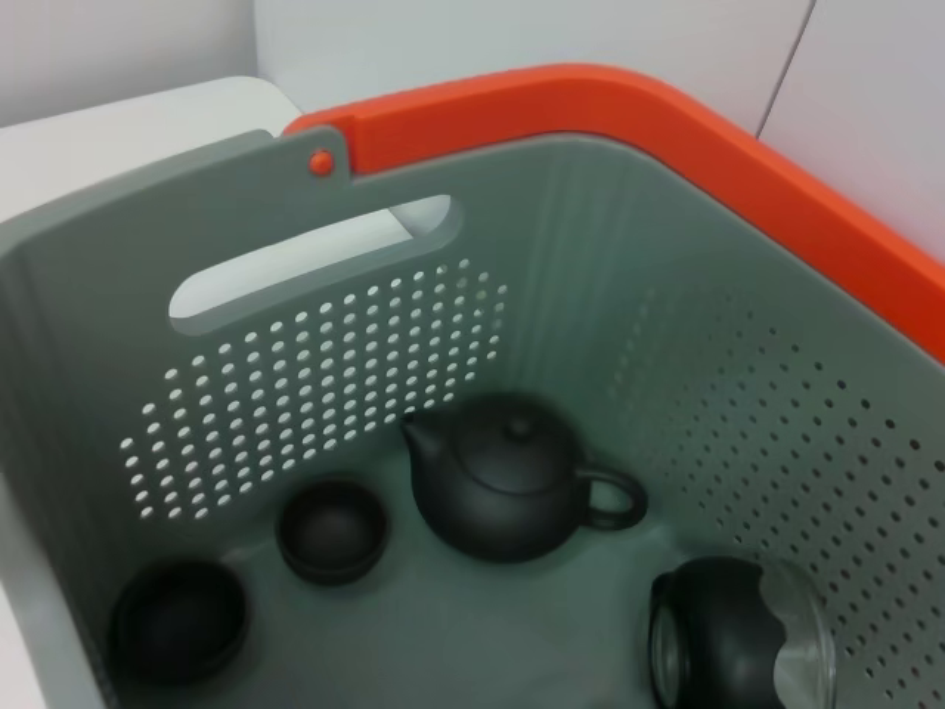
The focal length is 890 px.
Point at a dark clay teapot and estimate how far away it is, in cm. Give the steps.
Position in the image: (504, 476)
Edge pixels: (505, 395), (544, 553)
Size in the image = sqrt((544 - 505)**2 + (553 - 395)**2) = 163 px
Actual size ~ 6.9 cm
Depth = focal length * actual size / size in the image = 890 * 6.9 / 163 = 37.7 cm
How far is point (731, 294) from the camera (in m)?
0.33
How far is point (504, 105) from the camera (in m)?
0.31
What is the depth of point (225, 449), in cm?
34.1
